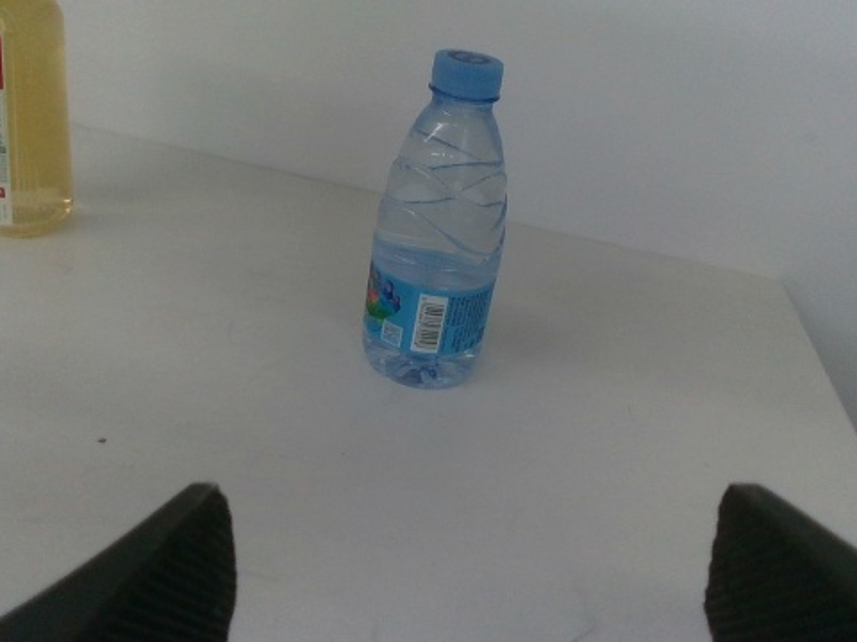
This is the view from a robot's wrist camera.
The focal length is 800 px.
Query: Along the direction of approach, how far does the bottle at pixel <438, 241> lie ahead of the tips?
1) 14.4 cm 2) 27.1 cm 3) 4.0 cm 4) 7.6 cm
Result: 2
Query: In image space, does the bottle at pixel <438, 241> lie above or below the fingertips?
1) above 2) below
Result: 1
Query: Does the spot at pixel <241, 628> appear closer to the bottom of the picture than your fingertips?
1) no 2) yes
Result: 2
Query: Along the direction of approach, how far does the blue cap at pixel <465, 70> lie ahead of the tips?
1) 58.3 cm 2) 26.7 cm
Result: 2
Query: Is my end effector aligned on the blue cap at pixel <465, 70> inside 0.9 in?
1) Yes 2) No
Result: 2
